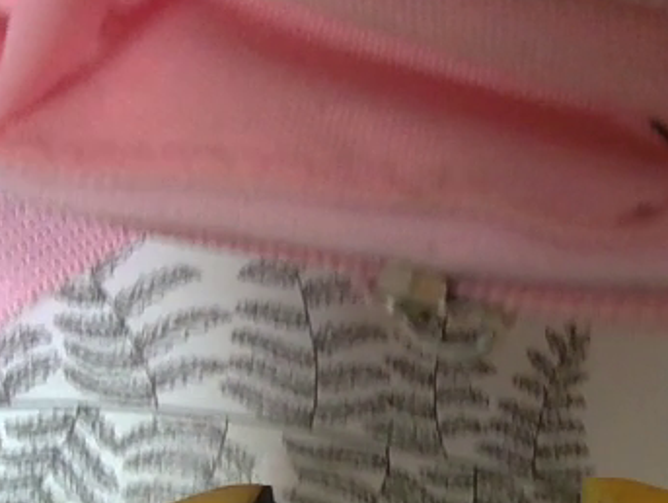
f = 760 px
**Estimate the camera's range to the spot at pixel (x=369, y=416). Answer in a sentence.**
I'd estimate 11.4cm.

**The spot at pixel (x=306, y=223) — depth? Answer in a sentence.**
The spot at pixel (x=306, y=223) sits about 10.1cm away.

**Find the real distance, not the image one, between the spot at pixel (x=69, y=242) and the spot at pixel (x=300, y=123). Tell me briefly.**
About 4.7cm.

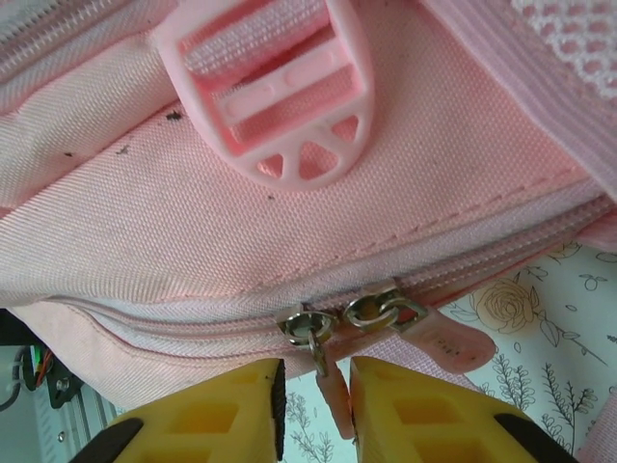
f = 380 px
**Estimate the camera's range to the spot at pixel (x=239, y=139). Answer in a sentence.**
I'd estimate 7.0cm.

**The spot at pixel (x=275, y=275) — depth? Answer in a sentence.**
The spot at pixel (x=275, y=275) sits about 8.3cm away.

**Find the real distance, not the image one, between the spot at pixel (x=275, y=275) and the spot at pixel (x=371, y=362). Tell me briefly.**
About 3.0cm.

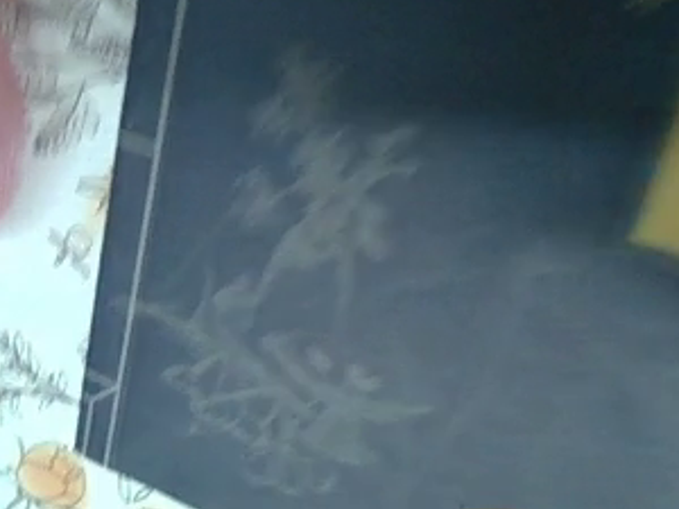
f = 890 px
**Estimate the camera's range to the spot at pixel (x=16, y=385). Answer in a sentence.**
I'd estimate 18.9cm.

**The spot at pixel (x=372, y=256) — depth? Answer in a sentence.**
The spot at pixel (x=372, y=256) sits about 14.6cm away.

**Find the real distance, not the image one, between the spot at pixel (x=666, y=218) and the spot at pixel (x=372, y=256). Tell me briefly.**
About 4.3cm.

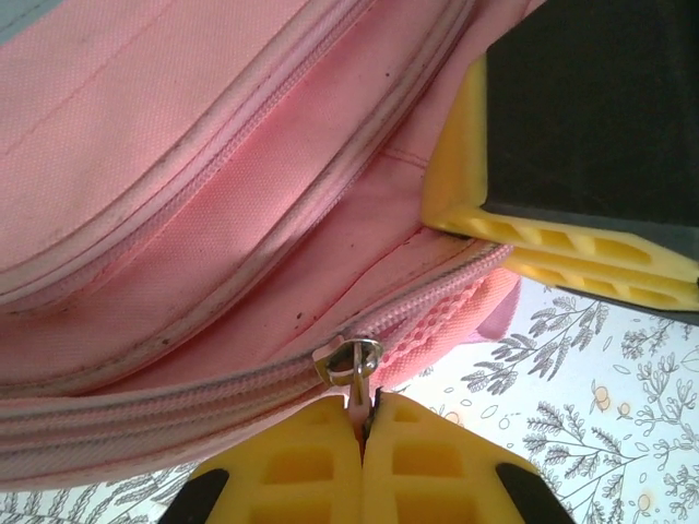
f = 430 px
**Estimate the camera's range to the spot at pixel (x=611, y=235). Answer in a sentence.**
I'd estimate 6.6cm.

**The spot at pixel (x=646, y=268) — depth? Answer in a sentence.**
The spot at pixel (x=646, y=268) sits about 7.3cm away.

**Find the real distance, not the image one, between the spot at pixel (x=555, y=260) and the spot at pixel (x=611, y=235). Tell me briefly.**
About 3.1cm.

